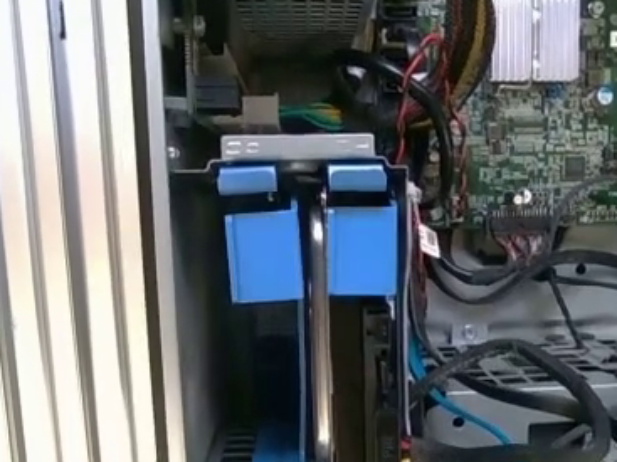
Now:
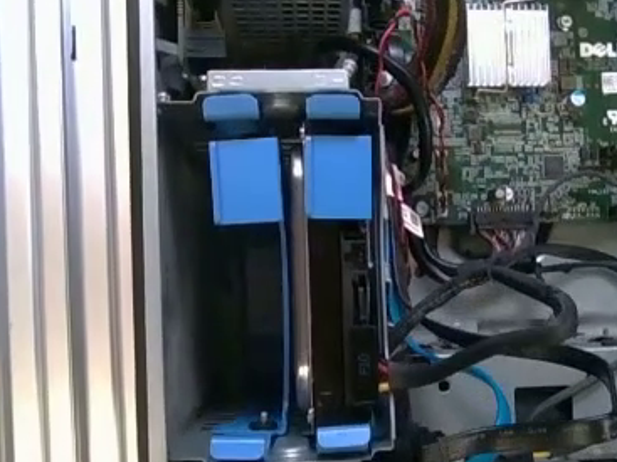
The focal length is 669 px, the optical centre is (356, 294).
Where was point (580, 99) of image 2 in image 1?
[608, 96]
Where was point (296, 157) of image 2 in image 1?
[316, 218]
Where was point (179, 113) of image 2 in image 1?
[191, 178]
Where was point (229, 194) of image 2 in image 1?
[246, 272]
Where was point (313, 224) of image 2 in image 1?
[334, 299]
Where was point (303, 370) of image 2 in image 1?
[323, 437]
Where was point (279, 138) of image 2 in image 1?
[298, 199]
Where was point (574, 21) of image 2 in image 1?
[606, 6]
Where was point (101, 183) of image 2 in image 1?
[100, 179]
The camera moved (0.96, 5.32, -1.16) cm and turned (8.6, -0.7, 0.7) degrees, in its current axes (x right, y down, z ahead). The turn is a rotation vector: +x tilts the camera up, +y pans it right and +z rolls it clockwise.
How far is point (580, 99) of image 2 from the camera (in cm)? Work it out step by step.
In image 1: (608, 96)
Lens distortion: small
Without the rotation = (608, 96) rotated by (-8.6, 0.7, -0.7) degrees = (607, 198)
Parallax in y = 198 - 99 = 99 px
Pixels from centre = 198 - 294 = -96 px
Depth = (focal length * move down - pixels from centre * move ahead) / parallax = (669 * 5.32 - (-96) * (-1.16)) / 99 = (3559.08 - 111.36) / 99 = 3447.72 / 99 = 34.8 cm
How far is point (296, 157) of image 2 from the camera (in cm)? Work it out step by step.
In image 1: (316, 218)
Lens distortion: small
Without the rotation = (316, 218) rotated by (-8.6, 0.7, -0.7) degrees = (324, 319)
Parallax in y = 319 - 157 = 162 px
Pixels from centre = 319 - 294 = 25 px
Depth = (focal length * move down - pixels from centre * move ahead) / parallax = (669 * 5.32 - 25 * (-1.16)) / 162 = (3559.08 - (-29)) / 162 = 3588.08 / 162 = 22.1 cm
